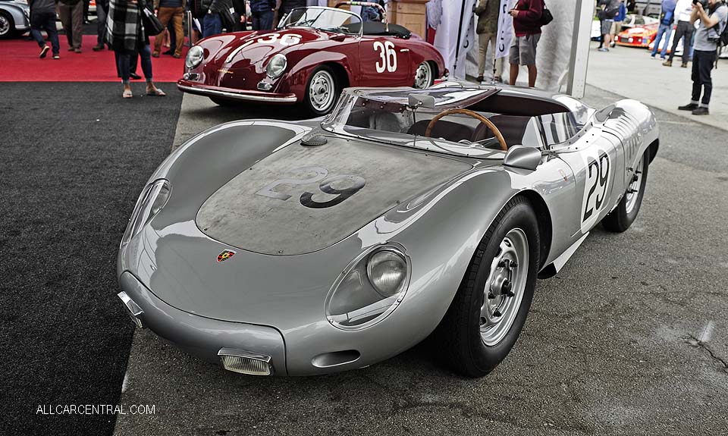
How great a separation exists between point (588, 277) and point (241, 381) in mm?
1869

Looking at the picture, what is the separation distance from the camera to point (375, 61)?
6.84m

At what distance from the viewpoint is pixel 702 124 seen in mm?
7258

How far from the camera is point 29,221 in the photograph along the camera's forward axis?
3.50 m

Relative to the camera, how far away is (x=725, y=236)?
3717mm

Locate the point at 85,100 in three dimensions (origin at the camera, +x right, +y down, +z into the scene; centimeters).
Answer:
(-329, -139, 710)

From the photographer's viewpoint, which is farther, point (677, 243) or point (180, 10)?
point (180, 10)

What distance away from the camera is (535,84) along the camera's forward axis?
29.0 ft

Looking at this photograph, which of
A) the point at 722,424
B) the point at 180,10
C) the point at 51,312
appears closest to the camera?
the point at 722,424

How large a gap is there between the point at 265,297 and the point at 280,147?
119 cm

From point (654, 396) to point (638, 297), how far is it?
850 millimetres

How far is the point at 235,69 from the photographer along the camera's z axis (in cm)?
604

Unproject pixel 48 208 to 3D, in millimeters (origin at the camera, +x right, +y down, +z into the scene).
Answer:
(-1940, -56, 3703)

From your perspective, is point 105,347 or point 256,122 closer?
point 105,347

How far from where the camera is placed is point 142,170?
14.9 feet

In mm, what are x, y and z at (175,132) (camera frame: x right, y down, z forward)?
(-1825, -830, 5824)

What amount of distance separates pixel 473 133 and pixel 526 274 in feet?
2.63

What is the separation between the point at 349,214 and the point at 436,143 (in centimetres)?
70

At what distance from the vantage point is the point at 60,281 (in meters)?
2.79

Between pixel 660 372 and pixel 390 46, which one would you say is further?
pixel 390 46

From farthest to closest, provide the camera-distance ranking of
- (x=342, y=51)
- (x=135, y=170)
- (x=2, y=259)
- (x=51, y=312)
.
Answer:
(x=342, y=51) > (x=135, y=170) > (x=2, y=259) > (x=51, y=312)

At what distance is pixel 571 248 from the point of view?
9.30 ft

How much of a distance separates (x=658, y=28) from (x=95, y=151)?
15199mm
